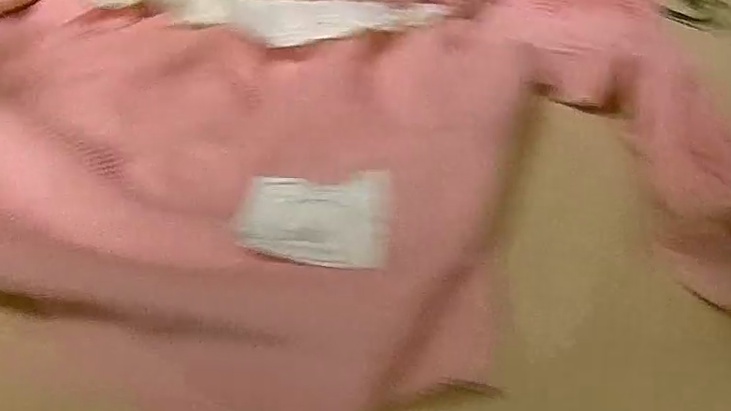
The length of the white label seen at (290, 218) is what, in centimeters? Just the number. 5.6
How far is the pink cardigan seen at (46, 146) from me, looking through this camera, in centimeters? Just the number. 25.5
What's the depth to the white label seen at (290, 218), in centimeters? Just the number. 25.0
Determine the distance from the white label seen at (290, 218) to the pink cardigan seen at (46, 146). Report lengths in centimeters. Just the number. 11.7
